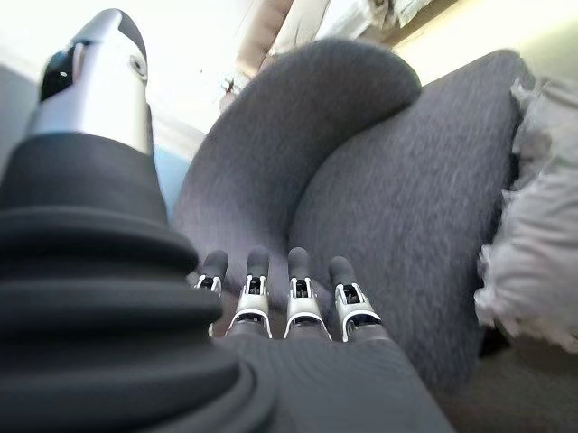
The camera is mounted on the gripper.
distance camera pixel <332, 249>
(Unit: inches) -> Pixel <332, 249> sits about 24.9 in away.
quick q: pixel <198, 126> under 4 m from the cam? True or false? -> True
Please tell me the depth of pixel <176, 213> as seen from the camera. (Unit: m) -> 0.834 m or so.
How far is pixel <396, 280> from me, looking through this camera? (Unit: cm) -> 45.1 cm from the camera.
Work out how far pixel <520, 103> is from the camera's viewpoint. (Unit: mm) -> Close to 493 mm.
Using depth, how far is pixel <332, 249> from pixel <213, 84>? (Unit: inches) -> About 69.9 in.
